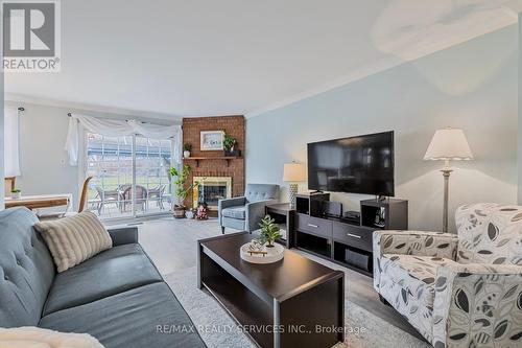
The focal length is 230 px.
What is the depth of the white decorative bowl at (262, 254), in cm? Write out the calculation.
Edges: (239, 253), (284, 253)
True span ≈ 34.2 cm
Span in the image = 284 − 239 = 45 px
Depth = focal length × true span ÷ span in the image = 230 × 34.2 ÷ 45 = 174.8 cm
